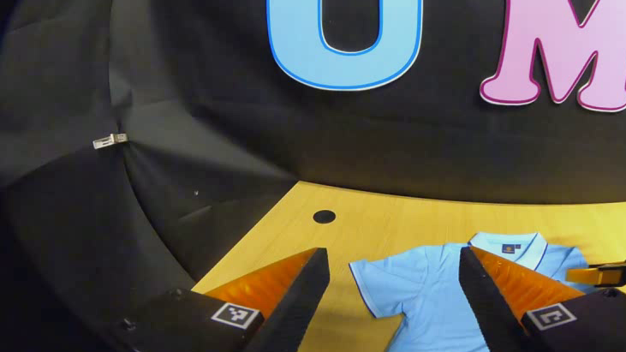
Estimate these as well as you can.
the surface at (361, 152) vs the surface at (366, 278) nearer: The surface at (366, 278)
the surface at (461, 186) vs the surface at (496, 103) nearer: The surface at (496, 103)
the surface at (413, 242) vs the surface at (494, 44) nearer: The surface at (494, 44)
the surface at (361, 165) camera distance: 60.5 cm
